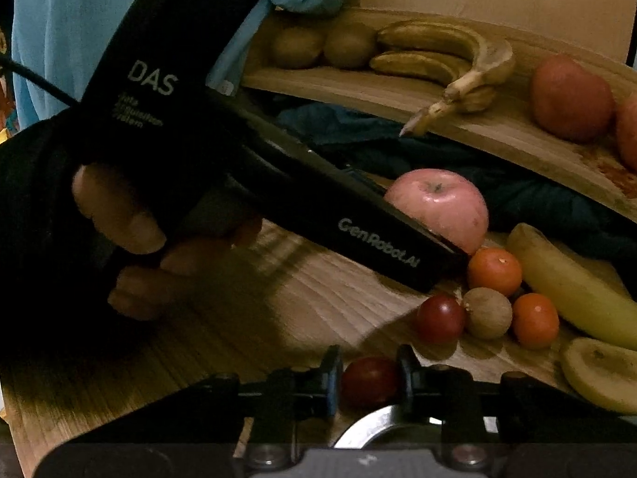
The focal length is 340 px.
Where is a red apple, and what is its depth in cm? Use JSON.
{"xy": [440, 199], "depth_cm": 18.2}
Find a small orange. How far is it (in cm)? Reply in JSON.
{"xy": [533, 312], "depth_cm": 16.2}
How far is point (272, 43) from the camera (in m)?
0.317
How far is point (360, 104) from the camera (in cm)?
25.6
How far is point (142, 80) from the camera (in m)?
0.075
